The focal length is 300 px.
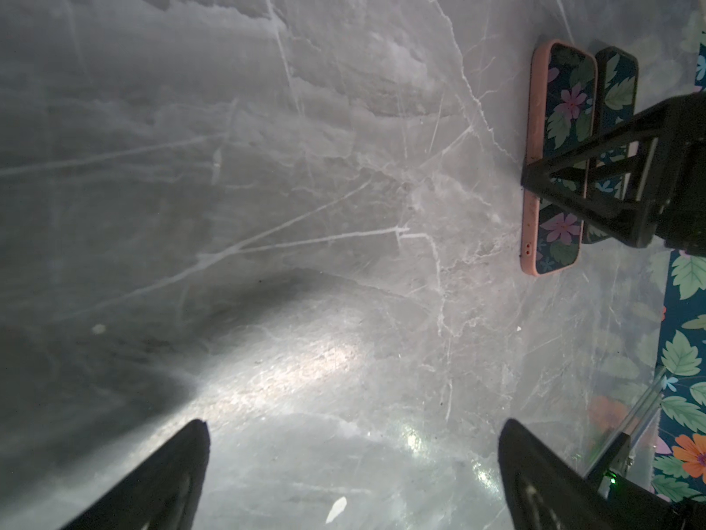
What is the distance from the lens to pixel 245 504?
0.411 ft

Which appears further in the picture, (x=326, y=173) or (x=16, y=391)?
(x=326, y=173)

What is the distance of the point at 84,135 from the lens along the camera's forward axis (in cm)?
8.5

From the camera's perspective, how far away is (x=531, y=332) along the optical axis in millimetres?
246

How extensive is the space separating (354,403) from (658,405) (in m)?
0.709

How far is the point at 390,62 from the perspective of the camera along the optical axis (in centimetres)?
13.7

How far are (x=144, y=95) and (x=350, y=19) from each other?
8.5 centimetres

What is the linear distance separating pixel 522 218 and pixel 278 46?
0.625 feet

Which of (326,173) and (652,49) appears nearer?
(326,173)

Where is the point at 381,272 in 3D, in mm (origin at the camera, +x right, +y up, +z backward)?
(14, -4, -150)

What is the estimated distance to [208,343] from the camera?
0.359 feet

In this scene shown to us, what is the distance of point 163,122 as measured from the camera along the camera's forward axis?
0.310 ft

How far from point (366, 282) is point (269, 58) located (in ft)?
0.309

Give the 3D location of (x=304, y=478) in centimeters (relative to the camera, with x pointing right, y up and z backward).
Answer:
(-2.3, -9.5, -14.0)

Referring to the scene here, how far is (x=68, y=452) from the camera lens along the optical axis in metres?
0.091

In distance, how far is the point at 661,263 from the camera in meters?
0.449

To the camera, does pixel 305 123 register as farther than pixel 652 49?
No

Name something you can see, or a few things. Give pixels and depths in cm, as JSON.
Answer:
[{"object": "pink case", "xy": [558, 92], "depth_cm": 20.1}]
